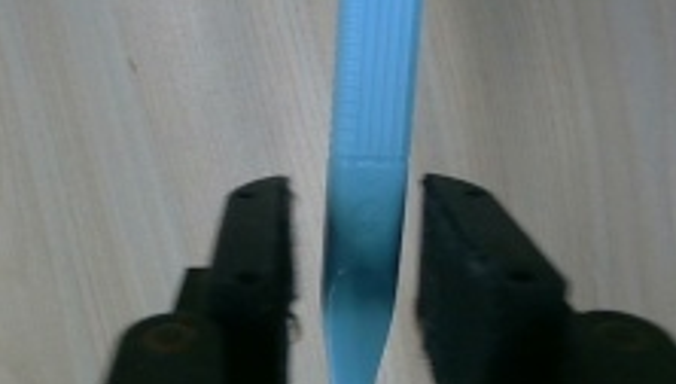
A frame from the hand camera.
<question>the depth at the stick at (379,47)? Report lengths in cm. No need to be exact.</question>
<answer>The stick at (379,47) is at a depth of 8 centimeters.</answer>
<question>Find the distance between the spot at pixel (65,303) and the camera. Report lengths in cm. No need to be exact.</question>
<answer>The spot at pixel (65,303) sits 20 centimeters from the camera.</answer>
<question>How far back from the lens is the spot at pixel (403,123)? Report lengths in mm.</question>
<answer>The spot at pixel (403,123) is at a depth of 87 millimeters.</answer>
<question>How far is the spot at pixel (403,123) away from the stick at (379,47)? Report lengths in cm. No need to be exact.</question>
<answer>A straight line from the spot at pixel (403,123) to the stick at (379,47) would be 1 centimeter long.</answer>
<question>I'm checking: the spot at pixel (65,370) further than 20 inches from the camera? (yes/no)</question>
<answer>no</answer>
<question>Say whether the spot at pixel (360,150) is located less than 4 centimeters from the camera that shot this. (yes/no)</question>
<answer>no</answer>
